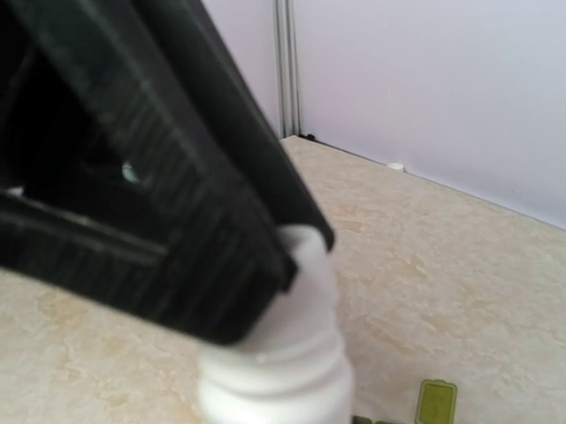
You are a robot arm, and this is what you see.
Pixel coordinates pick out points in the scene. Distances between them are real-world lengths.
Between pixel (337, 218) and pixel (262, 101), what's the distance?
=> 40.8 cm
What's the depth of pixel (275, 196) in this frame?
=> 8.8 cm
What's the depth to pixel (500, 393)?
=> 35.4 cm
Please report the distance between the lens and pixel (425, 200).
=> 66.1 cm
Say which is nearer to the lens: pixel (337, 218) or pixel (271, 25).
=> Pixel (337, 218)
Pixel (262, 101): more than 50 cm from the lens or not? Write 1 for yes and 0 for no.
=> 1
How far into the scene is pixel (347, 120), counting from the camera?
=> 87.0 cm
